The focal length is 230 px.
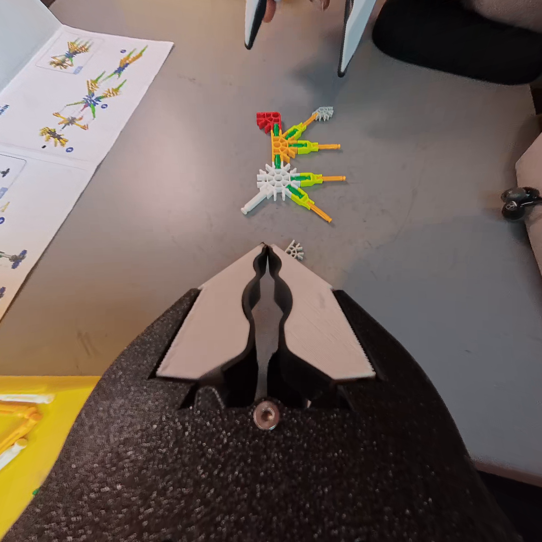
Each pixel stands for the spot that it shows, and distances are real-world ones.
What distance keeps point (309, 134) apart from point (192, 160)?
0.116 m

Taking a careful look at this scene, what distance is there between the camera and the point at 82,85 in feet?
0.809

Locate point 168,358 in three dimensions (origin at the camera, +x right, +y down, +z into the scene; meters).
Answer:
(-0.031, 0.026, 0.069)

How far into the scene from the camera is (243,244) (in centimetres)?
18.3

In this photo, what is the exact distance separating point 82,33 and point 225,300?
1.350 feet

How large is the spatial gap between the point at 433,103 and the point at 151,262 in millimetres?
313

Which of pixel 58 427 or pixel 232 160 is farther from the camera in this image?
pixel 232 160

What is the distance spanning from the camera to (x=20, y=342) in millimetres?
158

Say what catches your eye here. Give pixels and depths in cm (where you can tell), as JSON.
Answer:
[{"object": "grey table", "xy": [164, 234], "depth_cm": 18.6}, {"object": "instruction sheet", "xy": [73, 117], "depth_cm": 23.0}, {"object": "rod-and-connector assembly", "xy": [278, 178], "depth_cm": 20.2}, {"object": "loose grey connector", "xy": [294, 249]}, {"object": "box", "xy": [44, 425], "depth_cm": 13.9}]

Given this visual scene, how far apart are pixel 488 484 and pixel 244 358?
0.541ft

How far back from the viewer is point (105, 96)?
0.241 metres

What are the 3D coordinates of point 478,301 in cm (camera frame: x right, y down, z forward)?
(15.1, 2.2, 16.6)

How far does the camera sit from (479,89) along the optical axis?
23.9 cm

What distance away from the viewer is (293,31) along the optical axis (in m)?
0.276

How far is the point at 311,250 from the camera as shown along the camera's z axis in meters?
0.181

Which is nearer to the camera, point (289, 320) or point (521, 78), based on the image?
point (289, 320)

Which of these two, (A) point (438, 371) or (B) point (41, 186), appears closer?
(A) point (438, 371)

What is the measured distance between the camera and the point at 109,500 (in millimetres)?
40
